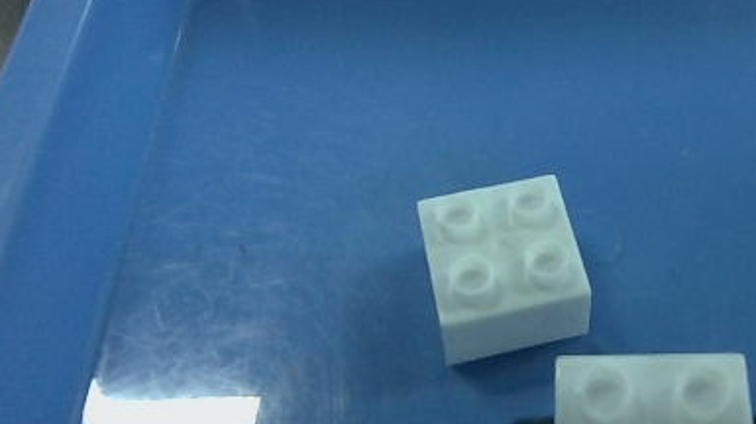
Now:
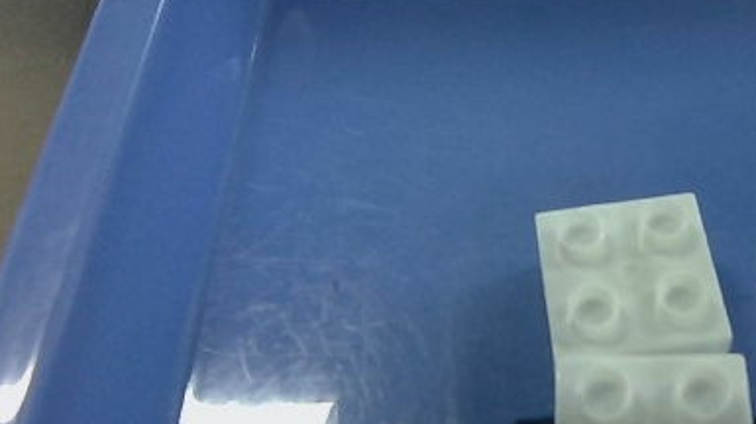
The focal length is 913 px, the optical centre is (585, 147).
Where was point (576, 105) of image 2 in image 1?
[469, 96]
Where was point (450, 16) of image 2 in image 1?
[361, 14]
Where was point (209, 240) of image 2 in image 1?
[130, 207]
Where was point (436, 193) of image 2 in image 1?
[338, 170]
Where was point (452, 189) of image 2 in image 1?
[352, 167]
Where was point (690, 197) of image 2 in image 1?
[551, 178]
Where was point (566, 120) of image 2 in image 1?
[459, 109]
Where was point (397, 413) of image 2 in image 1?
[292, 358]
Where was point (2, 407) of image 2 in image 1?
out of view
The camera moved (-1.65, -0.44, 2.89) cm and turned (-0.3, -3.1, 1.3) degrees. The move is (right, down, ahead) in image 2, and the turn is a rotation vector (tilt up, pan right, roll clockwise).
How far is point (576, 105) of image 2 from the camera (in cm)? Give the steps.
In image 1: (469, 96)
Lens distortion: small
Without the rotation = (469, 96) rotated by (0.3, 3.1, -1.3) degrees = (518, 94)
Parallax in x = 518 - 576 = -58 px
Pixels from centre = 518 - 585 = -67 px
Depth = (focal length * move right - pixels from centre * move ahead) / parallax = (913 * (-1.65) - (-67) * 2.89) / (-58) = (-1506.45 - (-193.63)) / (-58) = -1312.82 / (-58) = 22.6 cm
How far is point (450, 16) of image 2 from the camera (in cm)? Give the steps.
In image 1: (361, 14)
Lens distortion: small
Without the rotation = (361, 14) rotated by (0.3, 3.1, -1.3) degrees = (410, 15)
Parallax in x = 410 - 450 = -40 px
Pixels from centre = 410 - 585 = -175 px
Depth = (focal length * move right - pixels from centre * move ahead) / parallax = (913 * (-1.65) - (-175) * 2.89) / (-40) = (-1506.45 - (-505.75)) / (-40) = -1000.7 / (-40) = 25.0 cm
